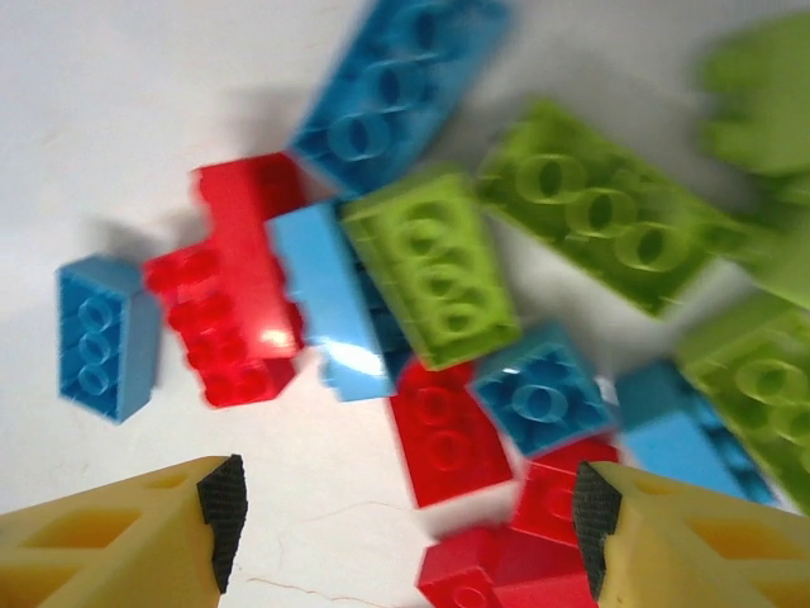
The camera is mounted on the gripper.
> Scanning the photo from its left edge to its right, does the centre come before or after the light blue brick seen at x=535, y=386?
before
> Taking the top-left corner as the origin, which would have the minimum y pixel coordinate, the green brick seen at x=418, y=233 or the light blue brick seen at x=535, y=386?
the green brick
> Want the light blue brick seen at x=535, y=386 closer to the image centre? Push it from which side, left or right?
right
